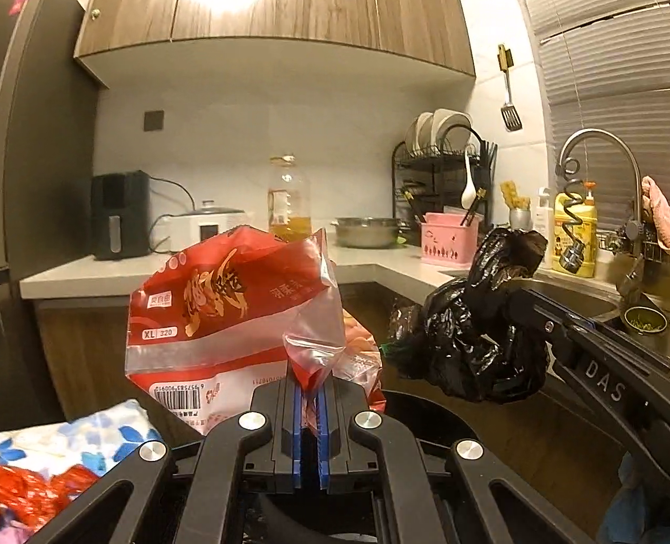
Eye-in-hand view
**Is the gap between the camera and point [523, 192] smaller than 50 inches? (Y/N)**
Y.

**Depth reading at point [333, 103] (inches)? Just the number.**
50.8

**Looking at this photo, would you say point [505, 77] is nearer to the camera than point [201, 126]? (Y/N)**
Y.

